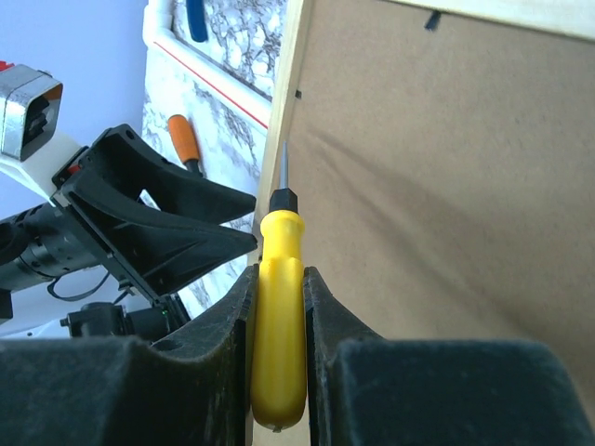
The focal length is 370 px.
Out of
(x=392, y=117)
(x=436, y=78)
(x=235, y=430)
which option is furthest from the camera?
(x=392, y=117)

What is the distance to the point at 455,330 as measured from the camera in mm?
160

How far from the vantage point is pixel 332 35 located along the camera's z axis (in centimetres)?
19.3

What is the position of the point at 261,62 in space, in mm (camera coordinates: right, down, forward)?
(-34, -143, 317)

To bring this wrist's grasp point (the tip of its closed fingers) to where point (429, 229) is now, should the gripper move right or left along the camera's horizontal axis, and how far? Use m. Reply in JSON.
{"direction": "right", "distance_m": 0.063}

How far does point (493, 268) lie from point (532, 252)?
0.016 metres

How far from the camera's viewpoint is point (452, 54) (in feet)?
0.466

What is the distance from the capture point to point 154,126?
0.570 meters

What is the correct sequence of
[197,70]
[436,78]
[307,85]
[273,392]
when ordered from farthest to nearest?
1. [197,70]
2. [307,85]
3. [436,78]
4. [273,392]

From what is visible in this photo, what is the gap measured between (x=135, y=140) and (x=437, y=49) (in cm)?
22.1

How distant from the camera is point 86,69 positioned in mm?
578

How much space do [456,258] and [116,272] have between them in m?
0.218

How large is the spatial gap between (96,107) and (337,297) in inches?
23.42

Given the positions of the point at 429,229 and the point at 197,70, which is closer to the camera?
the point at 429,229

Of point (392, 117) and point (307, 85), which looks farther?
point (307, 85)

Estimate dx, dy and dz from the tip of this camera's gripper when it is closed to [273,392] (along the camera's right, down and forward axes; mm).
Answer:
(-1, 24, -54)

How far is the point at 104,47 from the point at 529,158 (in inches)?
25.69

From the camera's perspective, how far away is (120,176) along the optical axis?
270mm

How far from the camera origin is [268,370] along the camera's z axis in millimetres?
99

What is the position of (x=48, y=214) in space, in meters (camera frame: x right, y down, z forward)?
(-0.175, -0.008, 0.251)

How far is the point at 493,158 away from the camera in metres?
0.135

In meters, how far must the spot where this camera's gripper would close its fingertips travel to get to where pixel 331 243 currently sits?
0.076

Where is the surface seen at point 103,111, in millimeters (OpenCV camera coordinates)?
(-342, -199, 627)

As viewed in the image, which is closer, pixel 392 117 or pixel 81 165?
pixel 392 117

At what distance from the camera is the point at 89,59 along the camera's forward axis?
22.60 inches

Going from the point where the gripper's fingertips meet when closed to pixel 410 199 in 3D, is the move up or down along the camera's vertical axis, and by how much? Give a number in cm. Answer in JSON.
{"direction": "up", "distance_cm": 3.2}

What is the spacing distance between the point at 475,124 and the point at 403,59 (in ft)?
0.153
